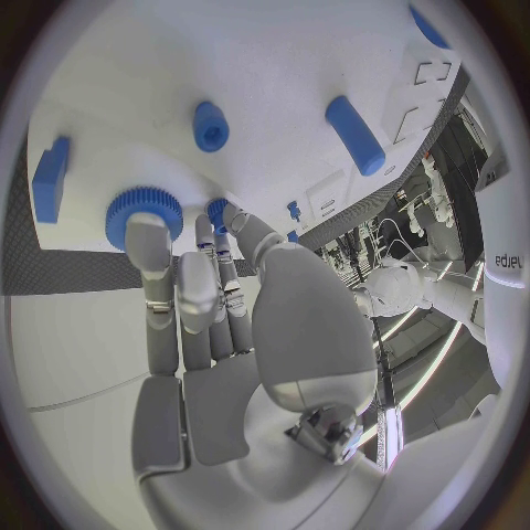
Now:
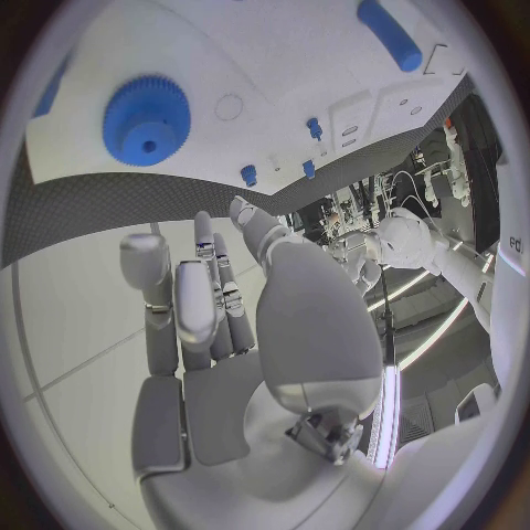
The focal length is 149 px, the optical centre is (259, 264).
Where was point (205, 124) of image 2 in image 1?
[196, 220]
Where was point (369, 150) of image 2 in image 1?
[349, 210]
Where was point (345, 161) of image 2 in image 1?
[327, 224]
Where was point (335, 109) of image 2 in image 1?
[311, 192]
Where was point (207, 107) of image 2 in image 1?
[196, 208]
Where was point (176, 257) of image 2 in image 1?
hidden
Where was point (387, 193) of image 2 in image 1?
[373, 234]
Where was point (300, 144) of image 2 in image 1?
[283, 221]
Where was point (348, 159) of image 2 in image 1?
[330, 221]
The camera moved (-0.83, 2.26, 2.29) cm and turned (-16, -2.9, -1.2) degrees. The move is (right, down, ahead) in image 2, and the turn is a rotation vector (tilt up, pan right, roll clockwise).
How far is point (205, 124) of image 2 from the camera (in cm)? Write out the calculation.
Same point in image 1: (196, 220)
Lens distortion: too large to triangulate
Depth by eye ≈ 9.9 cm
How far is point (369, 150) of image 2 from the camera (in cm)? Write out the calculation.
Same point in image 1: (349, 210)
Lens distortion: too large to triangulate
Depth by eye ≈ 25.3 cm
